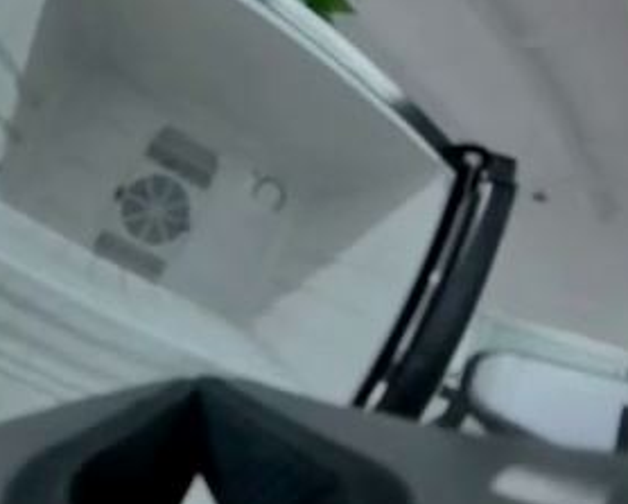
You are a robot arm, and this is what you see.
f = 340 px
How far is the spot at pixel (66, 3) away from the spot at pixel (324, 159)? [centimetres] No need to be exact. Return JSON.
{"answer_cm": 29}
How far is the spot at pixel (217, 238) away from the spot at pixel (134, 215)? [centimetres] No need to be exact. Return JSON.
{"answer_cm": 11}
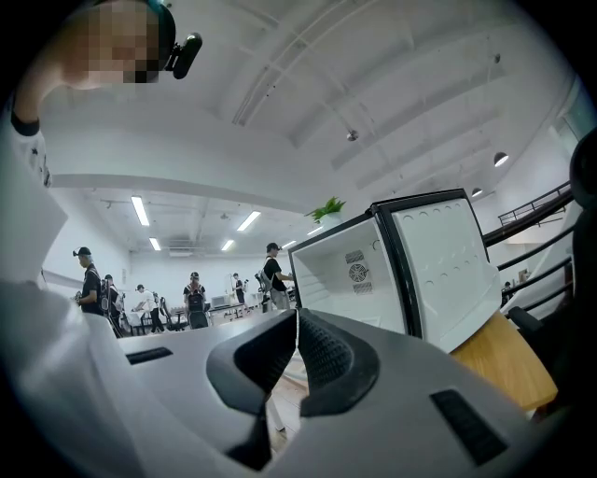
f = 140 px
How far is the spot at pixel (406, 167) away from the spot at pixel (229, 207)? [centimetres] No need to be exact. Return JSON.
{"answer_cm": 495}
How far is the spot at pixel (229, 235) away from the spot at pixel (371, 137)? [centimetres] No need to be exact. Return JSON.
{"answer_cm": 484}
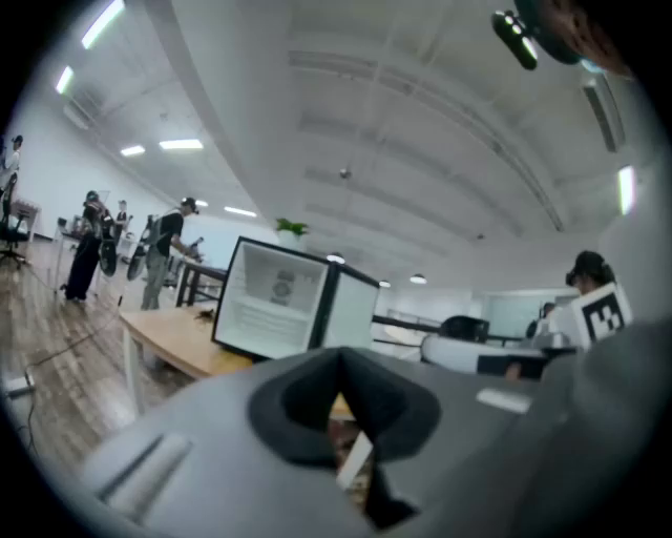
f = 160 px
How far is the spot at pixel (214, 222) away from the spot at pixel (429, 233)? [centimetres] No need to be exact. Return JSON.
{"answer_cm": 655}
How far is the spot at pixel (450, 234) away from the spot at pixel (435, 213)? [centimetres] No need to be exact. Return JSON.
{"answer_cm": 116}
